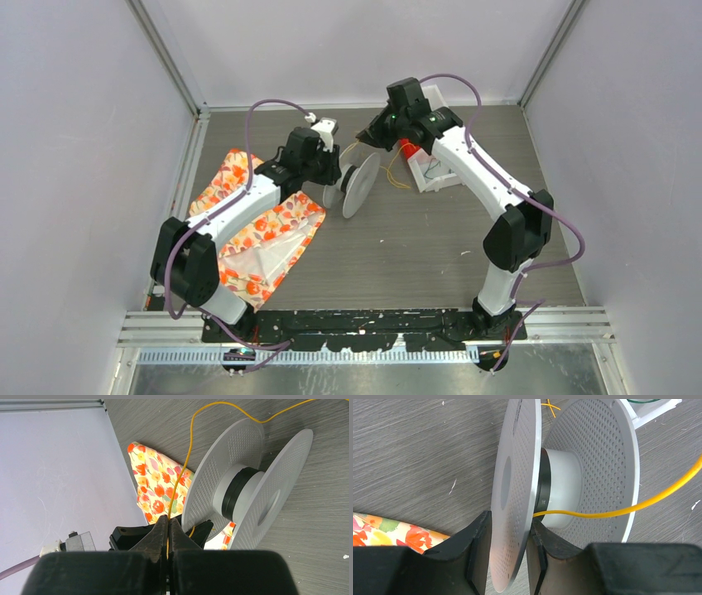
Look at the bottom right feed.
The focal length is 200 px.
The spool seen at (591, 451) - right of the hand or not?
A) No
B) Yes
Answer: B
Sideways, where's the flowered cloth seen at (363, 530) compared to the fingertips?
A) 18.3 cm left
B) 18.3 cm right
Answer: A
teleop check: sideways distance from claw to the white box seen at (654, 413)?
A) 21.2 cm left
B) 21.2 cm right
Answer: B
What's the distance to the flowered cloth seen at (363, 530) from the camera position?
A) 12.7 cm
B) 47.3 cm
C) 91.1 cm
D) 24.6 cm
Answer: D
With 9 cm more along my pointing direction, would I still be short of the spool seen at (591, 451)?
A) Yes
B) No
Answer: B
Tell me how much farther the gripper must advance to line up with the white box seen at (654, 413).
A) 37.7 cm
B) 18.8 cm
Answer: B
